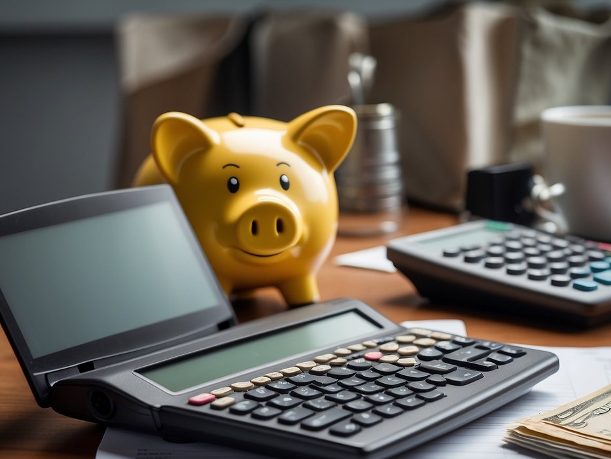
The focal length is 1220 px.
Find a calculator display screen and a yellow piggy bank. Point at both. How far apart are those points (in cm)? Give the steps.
Calculator display screen: pixel (99, 275), depth ≈ 57.2 cm
Yellow piggy bank: pixel (256, 191), depth ≈ 63.2 cm
Gap across the image ≈ 8.3 cm
Depth gap = 63.2 − 57.2 = 6.0 cm
Total distance = √(gap across the image² + depth gap²) = √(8.3² + 6.0²) = 10.2 cm
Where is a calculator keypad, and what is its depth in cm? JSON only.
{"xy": [362, 383], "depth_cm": 52.2}
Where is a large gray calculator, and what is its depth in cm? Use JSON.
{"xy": [532, 272], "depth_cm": 66.2}
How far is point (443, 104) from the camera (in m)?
0.941
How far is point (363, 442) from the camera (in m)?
0.472
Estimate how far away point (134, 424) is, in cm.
51.4
